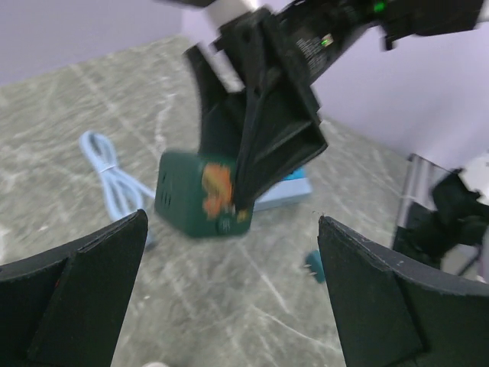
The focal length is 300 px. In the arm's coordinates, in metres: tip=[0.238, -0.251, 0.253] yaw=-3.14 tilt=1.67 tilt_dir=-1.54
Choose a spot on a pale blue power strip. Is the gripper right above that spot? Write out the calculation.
Pale blue power strip: pixel (294, 187)
Spot straight below the gripper: (183, 357)
Error right in the image: about 0.131 m
Error up in the image: about 0.238 m
Image right, in the arm's axes = (cos(yaw), sin(yaw)) = (cos(-3.14), sin(-3.14)) = (-1.000, -0.002)
Image up, in the arm's axes = (-sin(yaw), cos(yaw)) = (0.002, -1.000)
Move = error right * image right + error up * image up = 0.131 * (-1.000, -0.002) + 0.238 * (0.002, -1.000) = (-0.131, -0.238) m
New position = tip + move = (0.238, -0.251) + (-0.131, -0.238) = (0.107, -0.489) m
Distance to move = sqrt((-0.131)^2 + (-0.238)^2) = 0.272 m
Lined up (within 0.02 m)? 0.272 >= 0.02, so no
